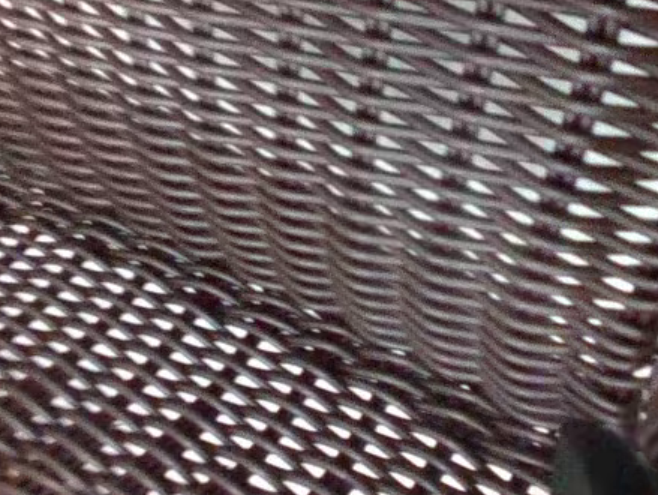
Q1. Need depth of the surface at x=600, y=461 from the camera. Give it in cm. Digits only.
A1. 11.2

Q2. Quick one: depth of the surface at x=186, y=249 in cm? Digits only.
A2. 32.6

Q3. How far is the surface at x=242, y=224 from me, looking through this camera in cm? Digits only.
A3. 30.7

Q4. What depth does the camera see the surface at x=583, y=488 at in cm? Digits only.
A4. 10.8

Q5. does the camera sit more than 80 centimeters from the surface at x=80, y=230
A5. no

